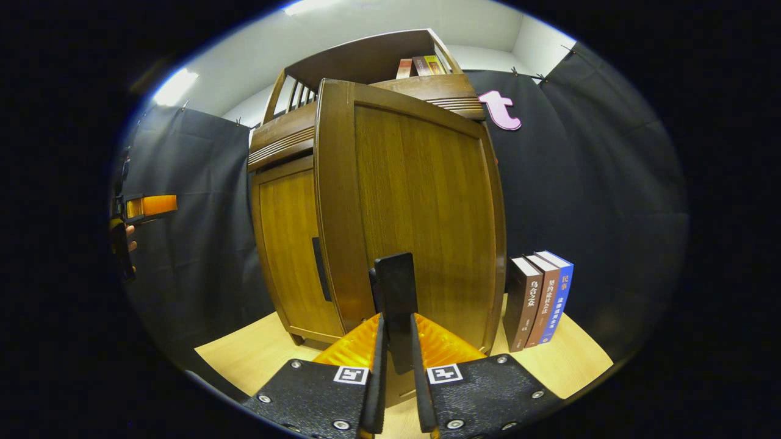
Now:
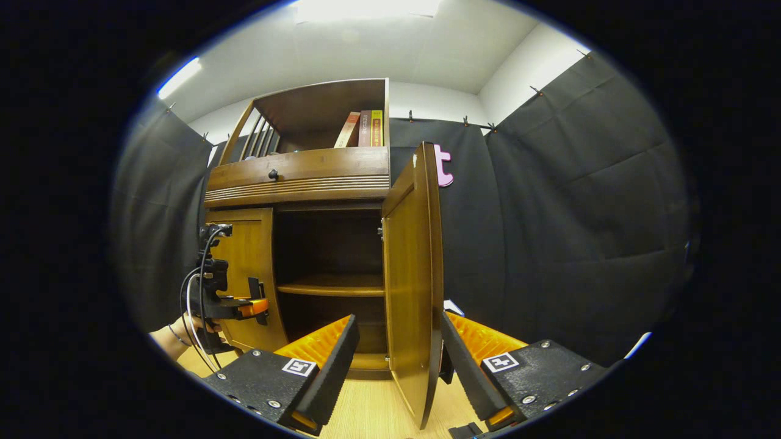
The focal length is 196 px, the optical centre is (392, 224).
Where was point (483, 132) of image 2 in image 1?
[535, 81]
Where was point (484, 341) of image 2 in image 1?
on the gripper
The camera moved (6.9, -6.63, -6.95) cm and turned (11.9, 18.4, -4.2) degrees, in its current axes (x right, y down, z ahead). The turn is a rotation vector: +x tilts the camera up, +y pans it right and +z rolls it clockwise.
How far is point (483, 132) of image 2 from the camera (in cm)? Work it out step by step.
In image 1: (535, 81)
Lens distortion: too large to triangulate
Estimated depth ≈ 121.2 cm
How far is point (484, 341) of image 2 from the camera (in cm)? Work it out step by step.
In image 1: it moves with the camera, so can't triangulate
Estimated depth ≈ 9.0 cm
